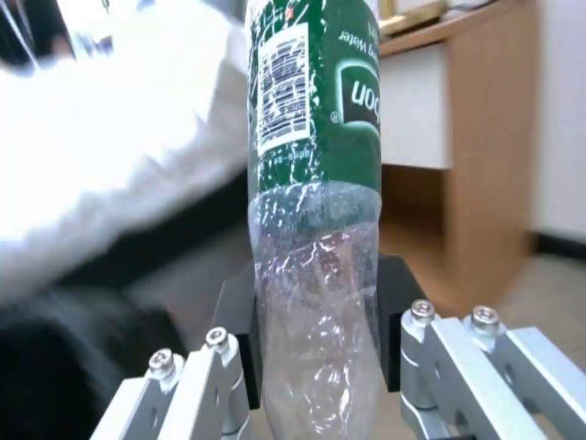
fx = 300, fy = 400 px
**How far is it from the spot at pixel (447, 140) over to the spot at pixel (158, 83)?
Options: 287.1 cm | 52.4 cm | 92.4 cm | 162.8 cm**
52.4 cm

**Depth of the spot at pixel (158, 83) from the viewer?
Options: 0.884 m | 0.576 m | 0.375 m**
0.576 m

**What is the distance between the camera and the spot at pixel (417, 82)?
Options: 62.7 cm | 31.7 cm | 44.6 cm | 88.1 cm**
44.6 cm

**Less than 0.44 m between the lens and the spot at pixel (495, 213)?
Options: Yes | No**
No

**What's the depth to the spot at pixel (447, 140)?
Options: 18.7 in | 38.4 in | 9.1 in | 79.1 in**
18.7 in

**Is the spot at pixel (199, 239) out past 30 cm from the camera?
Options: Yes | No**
Yes

